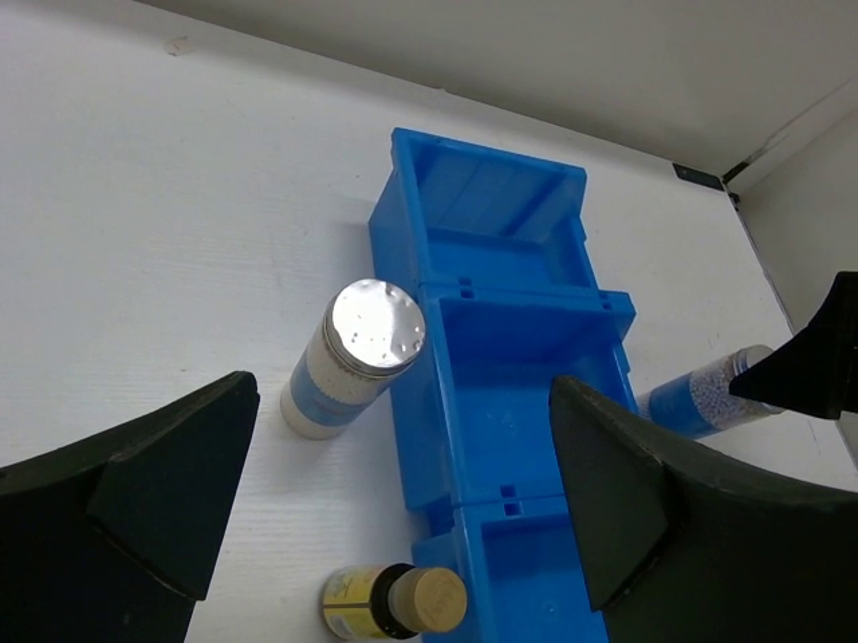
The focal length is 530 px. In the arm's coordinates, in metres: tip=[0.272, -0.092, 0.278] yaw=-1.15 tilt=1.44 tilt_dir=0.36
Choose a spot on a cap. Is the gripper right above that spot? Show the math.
Cap: at (431, 596)
Spot straight below the gripper: (247, 535)
Error right in the picture ≈ 0.067 m
Error up in the picture ≈ -0.044 m
Picture right, in the arm's axes = (cos(yaw), sin(yaw)) = (cos(-1.15), sin(-1.15)) = (0.408, -0.913)
Picture up, in the arm's axes = (-sin(yaw), cos(yaw)) = (0.913, 0.408)
Move = error right · picture right + error up · picture up = 0.067 · (0.408, -0.913) + (-0.044) · (0.913, 0.408) = (-0.013, -0.079) m
Target = tip + move = (0.272, -0.092) + (-0.013, -0.079) = (0.259, -0.171) m
Length of the move = √((-0.013)² + (-0.079)²) = 0.080 m
Lined up (within 0.02 m)? 0.080 ≥ 0.02, so no
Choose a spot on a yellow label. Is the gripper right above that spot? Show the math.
Yellow label: at (346, 595)
Spot straight below the gripper: (247, 535)
Error right in the picture ≈ 0.055 m
Error up in the picture ≈ -0.039 m
Picture right, in the arm's axes = (cos(yaw), sin(yaw)) = (cos(-1.15), sin(-1.15)) = (0.408, -0.913)
Picture up, in the arm's axes = (-sin(yaw), cos(yaw)) = (0.913, 0.408)
Move = error right · picture right + error up · picture up = 0.055 · (0.408, -0.913) + (-0.039) · (0.913, 0.408) = (-0.013, -0.066) m
Target = tip + move = (0.272, -0.092) + (-0.013, -0.066) = (0.259, -0.158) m
Length of the move = √((-0.013)² + (-0.066)²) = 0.067 m
Lined up (within 0.02 m)? 0.067 ≥ 0.02, so no
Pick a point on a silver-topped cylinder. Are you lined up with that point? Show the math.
Silver-topped cylinder: at (370, 334)
Spot straight below the gripper: (247, 535)
Error right in the picture ≈ 0.029 m
Error up in the picture ≈ 0.087 m
Picture right, in the arm's axes = (cos(yaw), sin(yaw)) = (cos(-1.15), sin(-1.15)) = (0.408, -0.913)
Picture up, in the arm's axes = (-sin(yaw), cos(yaw)) = (0.913, 0.408)
Move = error right · picture right + error up · picture up = 0.029 · (0.408, -0.913) + 0.087 · (0.913, 0.408) = (0.091, 0.009) m
Target = tip + move = (0.272, -0.092) + (0.091, 0.009) = (0.363, -0.083) m
Length of the move = √(0.091² + 0.009²) = 0.091 m
Lined up (within 0.02 m)? 0.091 ≥ 0.02, so no
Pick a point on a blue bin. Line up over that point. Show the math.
Blue bin: at (469, 215)
Spot straight below the gripper: (247, 535)
Error right in the picture ≈ 0.163 m
Error up in the picture ≈ 0.319 m
Picture right, in the arm's axes = (cos(yaw), sin(yaw)) = (cos(-1.15), sin(-1.15)) = (0.408, -0.913)
Picture up, in the arm's axes = (-sin(yaw), cos(yaw)) = (0.913, 0.408)
Move = error right · picture right + error up · picture up = 0.163 · (0.408, -0.913) + 0.319 · (0.913, 0.408) = (0.358, -0.019) m
Target = tip + move = (0.272, -0.092) + (0.358, -0.019) = (0.630, -0.111) m
Length of the move = √(0.358² + (-0.019)²) = 0.359 m
Lined up before moving (within 0.02 m)? 0.359 ≥ 0.02, so no
